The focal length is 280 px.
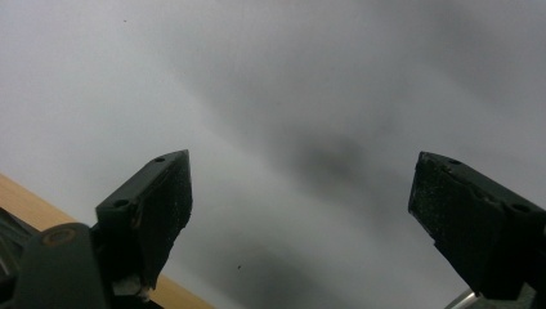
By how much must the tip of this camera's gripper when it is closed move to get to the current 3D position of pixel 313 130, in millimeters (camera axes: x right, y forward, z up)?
(11, 24, 18)

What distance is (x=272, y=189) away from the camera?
14.8 cm

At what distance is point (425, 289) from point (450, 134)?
88mm

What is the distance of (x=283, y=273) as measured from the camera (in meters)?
0.163

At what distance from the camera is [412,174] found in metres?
0.136

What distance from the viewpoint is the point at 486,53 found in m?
0.118

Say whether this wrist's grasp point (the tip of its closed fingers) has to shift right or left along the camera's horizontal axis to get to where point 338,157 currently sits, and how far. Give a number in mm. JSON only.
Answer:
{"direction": "right", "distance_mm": 24}

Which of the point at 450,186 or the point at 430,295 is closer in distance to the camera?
the point at 450,186

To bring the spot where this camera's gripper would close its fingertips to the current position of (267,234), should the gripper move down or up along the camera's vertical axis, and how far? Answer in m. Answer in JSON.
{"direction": "down", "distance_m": 0.039}

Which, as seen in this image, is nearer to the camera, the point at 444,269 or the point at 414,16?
the point at 414,16

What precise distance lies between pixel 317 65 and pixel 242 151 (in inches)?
2.18

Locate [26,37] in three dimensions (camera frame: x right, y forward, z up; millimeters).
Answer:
(-123, 139, 58)

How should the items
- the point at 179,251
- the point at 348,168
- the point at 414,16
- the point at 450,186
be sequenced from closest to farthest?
the point at 450,186 → the point at 414,16 → the point at 348,168 → the point at 179,251

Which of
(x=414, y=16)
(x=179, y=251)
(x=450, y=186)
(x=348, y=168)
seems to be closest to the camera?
(x=450, y=186)

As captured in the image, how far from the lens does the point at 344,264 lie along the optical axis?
0.513 feet

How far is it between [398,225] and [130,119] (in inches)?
5.92

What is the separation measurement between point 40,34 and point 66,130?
0.049m

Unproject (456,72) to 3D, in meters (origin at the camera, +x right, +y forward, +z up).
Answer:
(0.080, 0.121, 0.036)

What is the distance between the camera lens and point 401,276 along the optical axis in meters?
0.154

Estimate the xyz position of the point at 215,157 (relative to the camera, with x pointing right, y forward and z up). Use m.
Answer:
(-0.030, 0.146, -0.002)

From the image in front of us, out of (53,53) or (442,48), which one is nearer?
(442,48)

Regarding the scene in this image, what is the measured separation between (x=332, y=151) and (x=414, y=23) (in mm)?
65

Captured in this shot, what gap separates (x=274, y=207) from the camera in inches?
5.93

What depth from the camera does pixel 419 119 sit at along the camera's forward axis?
0.422 ft

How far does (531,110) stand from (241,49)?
0.131m

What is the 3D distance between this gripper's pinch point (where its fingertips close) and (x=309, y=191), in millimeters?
37

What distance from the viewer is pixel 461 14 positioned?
4.51 inches
